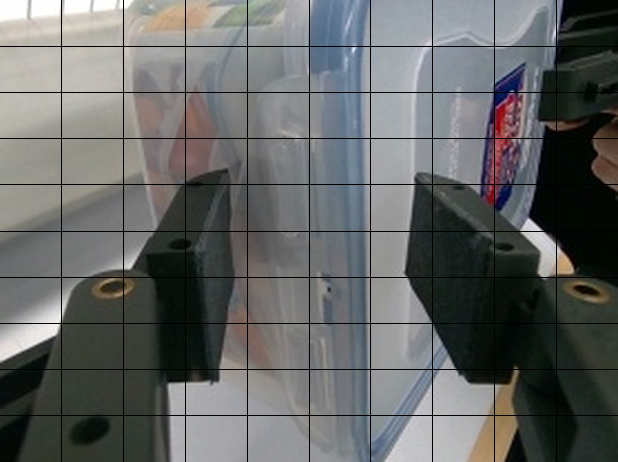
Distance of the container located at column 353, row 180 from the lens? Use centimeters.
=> About 10.4 cm.
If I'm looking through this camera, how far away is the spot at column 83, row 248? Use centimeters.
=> About 26.4 cm.
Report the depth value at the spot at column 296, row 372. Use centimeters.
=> About 14.2 cm.
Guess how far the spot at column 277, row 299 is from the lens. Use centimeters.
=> About 13.4 cm.
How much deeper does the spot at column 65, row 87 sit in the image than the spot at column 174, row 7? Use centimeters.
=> About 17.5 cm.
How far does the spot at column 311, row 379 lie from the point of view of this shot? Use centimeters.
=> About 13.9 cm.
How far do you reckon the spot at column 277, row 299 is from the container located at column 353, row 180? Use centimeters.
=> About 4.6 cm.
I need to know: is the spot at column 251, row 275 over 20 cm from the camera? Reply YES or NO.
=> NO.
